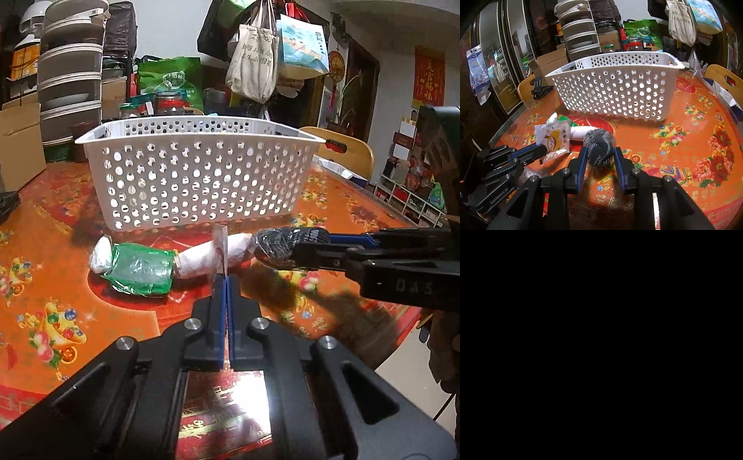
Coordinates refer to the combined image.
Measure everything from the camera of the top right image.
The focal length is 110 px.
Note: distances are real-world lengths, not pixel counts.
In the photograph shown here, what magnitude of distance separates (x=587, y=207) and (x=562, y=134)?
12.0 cm

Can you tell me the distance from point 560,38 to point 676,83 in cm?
135.7

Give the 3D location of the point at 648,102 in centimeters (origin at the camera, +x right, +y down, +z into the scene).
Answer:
(8.5, -3.4, 17.6)

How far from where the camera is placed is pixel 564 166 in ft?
0.59

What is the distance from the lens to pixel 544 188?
0.205 ft

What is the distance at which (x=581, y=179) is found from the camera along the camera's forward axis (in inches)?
3.06

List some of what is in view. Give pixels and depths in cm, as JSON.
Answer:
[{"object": "packet", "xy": [552, 140], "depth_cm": 15.1}, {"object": "dark grey rolled sock", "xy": [599, 146], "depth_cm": 12.0}, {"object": "basket", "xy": [619, 92], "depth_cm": 18.3}]

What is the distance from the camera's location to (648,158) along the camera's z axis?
0.524 feet

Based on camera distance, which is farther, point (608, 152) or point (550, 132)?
point (550, 132)

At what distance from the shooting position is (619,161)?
0.10 m

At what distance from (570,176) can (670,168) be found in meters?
0.15

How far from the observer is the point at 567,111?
0.32 m

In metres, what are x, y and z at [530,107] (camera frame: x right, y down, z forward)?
(-0.324, -0.069, 0.432)

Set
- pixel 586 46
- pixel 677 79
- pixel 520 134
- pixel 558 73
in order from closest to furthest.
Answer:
pixel 558 73 < pixel 520 134 < pixel 677 79 < pixel 586 46

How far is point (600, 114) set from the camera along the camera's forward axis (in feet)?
0.90

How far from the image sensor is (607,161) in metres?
0.12

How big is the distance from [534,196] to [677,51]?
1367 millimetres

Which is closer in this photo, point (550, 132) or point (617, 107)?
point (550, 132)
